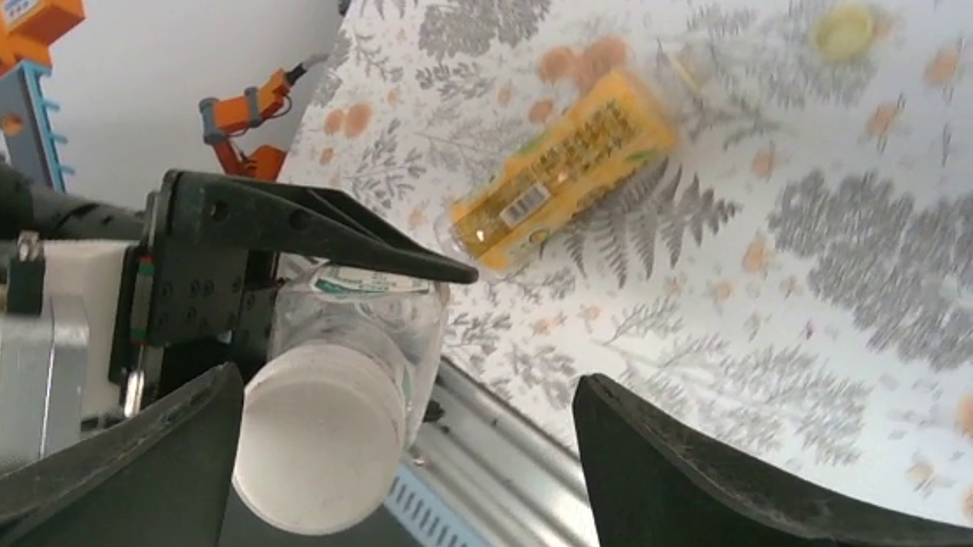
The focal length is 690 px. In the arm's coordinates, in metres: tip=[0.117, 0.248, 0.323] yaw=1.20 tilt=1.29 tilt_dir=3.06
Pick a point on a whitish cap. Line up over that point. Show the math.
Whitish cap: at (311, 447)
Going straight down, the gripper lands at: (829, 458)
Error right in the image ≈ -0.022 m
Error up in the image ≈ -0.013 m
Image right, in the arm's axes = (cos(yaw), sin(yaw)) = (cos(1.20), sin(1.20)) = (0.362, 0.932)
Image up, in the arm's axes = (-sin(yaw), cos(yaw)) = (-0.932, 0.362)
Move = error right · image right + error up · image up = -0.022 · (0.362, 0.932) + (-0.013) · (-0.932, 0.362) = (0.004, -0.025) m
New position = tip + move = (0.117, 0.248) + (0.004, -0.025) = (0.121, 0.223) m
Length of the move = √(0.004² + (-0.025)²) = 0.025 m
Lined up already (within 0.02 m)? 0.025 ≥ 0.02, so no
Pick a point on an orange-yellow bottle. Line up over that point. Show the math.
Orange-yellow bottle: at (561, 176)
Going straight down, the gripper lands at: (829, 458)
Error right in the image ≈ -0.114 m
Error up in the image ≈ 0.184 m
Image right, in the arm's axes = (cos(yaw), sin(yaw)) = (cos(1.20), sin(1.20)) = (0.362, 0.932)
Image up, in the arm's axes = (-sin(yaw), cos(yaw)) = (-0.932, 0.362)
Move = error right · image right + error up · image up = -0.114 · (0.362, 0.932) + 0.184 · (-0.932, 0.362) = (-0.213, -0.040) m
New position = tip + move = (0.117, 0.248) + (-0.213, -0.040) = (-0.096, 0.208) m
Length of the move = √((-0.213)² + (-0.040)²) = 0.217 m
Lined up already (within 0.02 m)? 0.217 ≥ 0.02, so no
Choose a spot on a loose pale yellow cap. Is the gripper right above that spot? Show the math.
Loose pale yellow cap: at (842, 32)
Going straight down, the gripper lands at: (829, 458)
Error right in the image ≈ 0.046 m
Error up in the image ≈ 0.240 m
Image right, in the arm's axes = (cos(yaw), sin(yaw)) = (cos(1.20), sin(1.20)) = (0.362, 0.932)
Image up, in the arm's axes = (-sin(yaw), cos(yaw)) = (-0.932, 0.362)
Move = error right · image right + error up · image up = 0.046 · (0.362, 0.932) + 0.240 · (-0.932, 0.362) = (-0.207, 0.130) m
New position = tip + move = (0.117, 0.248) + (-0.207, 0.130) = (-0.090, 0.378) m
Length of the move = √((-0.207)² + 0.130²) = 0.244 m
Lined up (within 0.02 m)? 0.244 ≥ 0.02, so no
